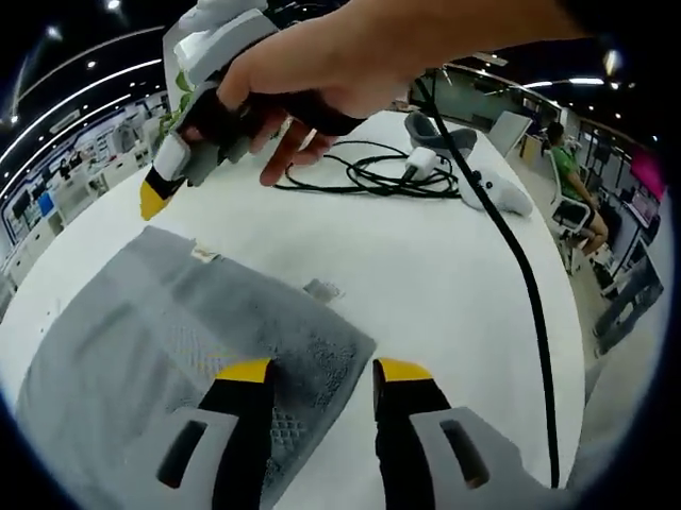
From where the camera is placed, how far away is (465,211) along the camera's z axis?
0.259 metres

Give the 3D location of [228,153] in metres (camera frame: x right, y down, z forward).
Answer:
(-0.079, -0.079, 0.141)

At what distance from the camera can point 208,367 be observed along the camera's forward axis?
122 millimetres

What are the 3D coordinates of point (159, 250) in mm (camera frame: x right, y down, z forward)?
(-213, -12, 214)

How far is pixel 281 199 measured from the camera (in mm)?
282

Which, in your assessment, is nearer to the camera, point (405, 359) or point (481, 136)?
point (405, 359)

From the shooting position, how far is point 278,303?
0.163 m

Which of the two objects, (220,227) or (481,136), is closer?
(220,227)

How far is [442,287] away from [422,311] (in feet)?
0.107

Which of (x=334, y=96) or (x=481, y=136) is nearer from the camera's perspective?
(x=334, y=96)

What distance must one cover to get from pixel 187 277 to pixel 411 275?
0.203 metres

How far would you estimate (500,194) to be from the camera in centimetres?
24.0

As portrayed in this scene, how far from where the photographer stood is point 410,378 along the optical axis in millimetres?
85

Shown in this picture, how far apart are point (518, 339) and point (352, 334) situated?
136mm

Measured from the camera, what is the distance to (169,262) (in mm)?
197

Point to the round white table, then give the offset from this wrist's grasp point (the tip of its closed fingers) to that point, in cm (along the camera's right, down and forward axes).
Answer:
(426, 287), offset (7.6, -2.8, 4.7)

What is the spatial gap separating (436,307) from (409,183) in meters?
0.199

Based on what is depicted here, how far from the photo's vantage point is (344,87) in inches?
3.43
